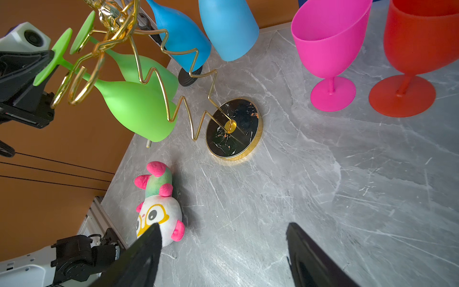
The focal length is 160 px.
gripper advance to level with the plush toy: 20.2 centimetres
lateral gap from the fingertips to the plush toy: 14.2 centimetres to the left
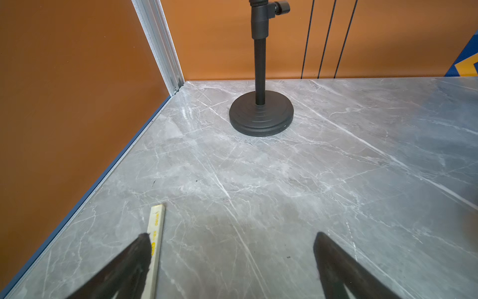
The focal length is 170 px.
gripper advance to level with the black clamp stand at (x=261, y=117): 19.6 centimetres
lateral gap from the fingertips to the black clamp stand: 4.9 centimetres to the right
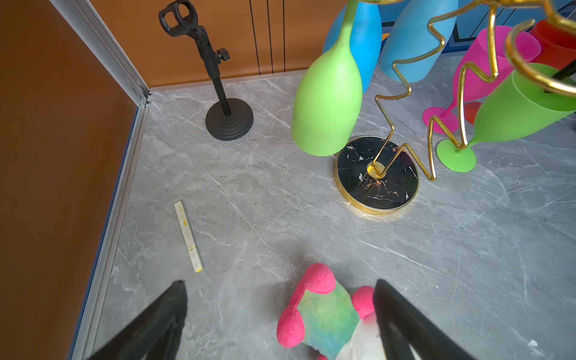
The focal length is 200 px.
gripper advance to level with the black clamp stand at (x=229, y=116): 41.0 centimetres
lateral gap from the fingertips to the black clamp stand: 11.3 centimetres to the left
